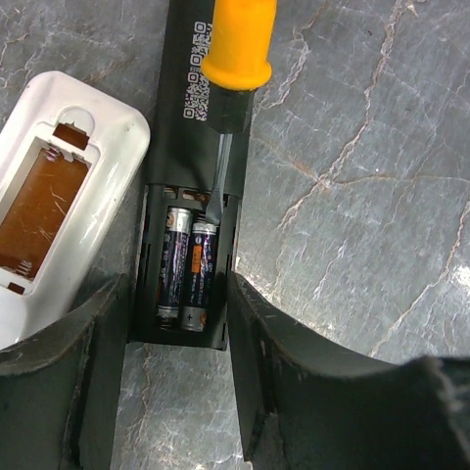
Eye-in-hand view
To centre the white remote @ (x=21, y=225) in the shot, which way should the camera pan, right or left? Left.
Which way, left or right, would I slide the gripper in a photo edit to move it away from the white remote @ (x=21, y=225)? Right.
Measuring in pixels up from the bottom edge of the photo, is the white remote @ (x=21, y=225) at a lesser height than the black remote @ (x=192, y=108)? Yes.
Scanning upward from the bottom edge of the image, which of the black remote @ (x=192, y=108) or the white remote @ (x=21, y=225) do you hit first? The white remote.
